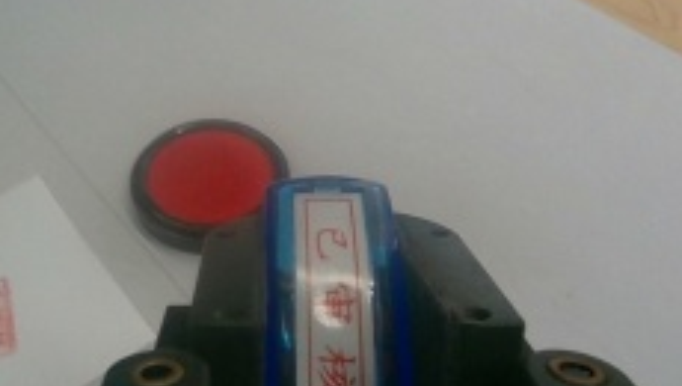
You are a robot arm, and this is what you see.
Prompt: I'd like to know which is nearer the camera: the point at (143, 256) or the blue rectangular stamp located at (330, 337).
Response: blue rectangular stamp located at (330, 337)

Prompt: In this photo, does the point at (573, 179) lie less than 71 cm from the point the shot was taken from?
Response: Yes.

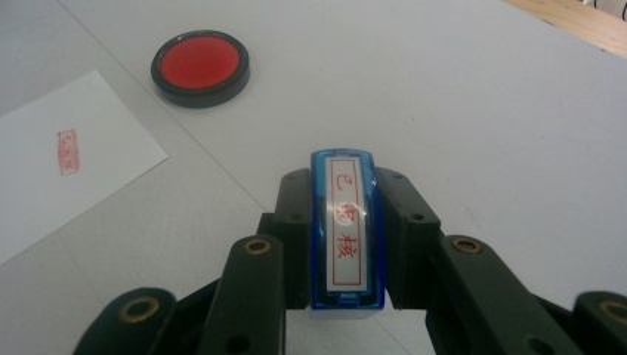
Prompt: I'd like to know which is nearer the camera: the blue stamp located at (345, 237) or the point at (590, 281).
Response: blue stamp located at (345, 237)

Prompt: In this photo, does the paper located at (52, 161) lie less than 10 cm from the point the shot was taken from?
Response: No.

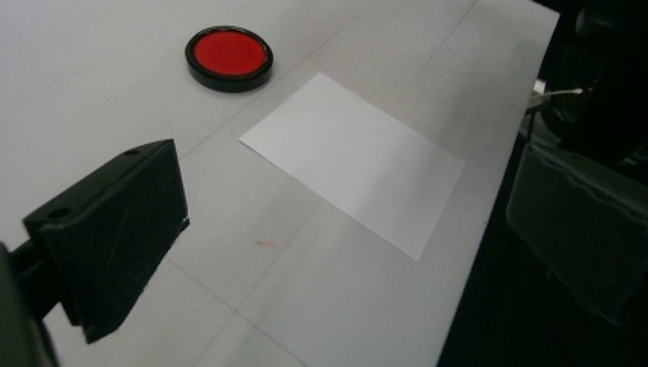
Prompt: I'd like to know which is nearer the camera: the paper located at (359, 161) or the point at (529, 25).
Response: paper located at (359, 161)

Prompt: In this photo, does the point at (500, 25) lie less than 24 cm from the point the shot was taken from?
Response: No.

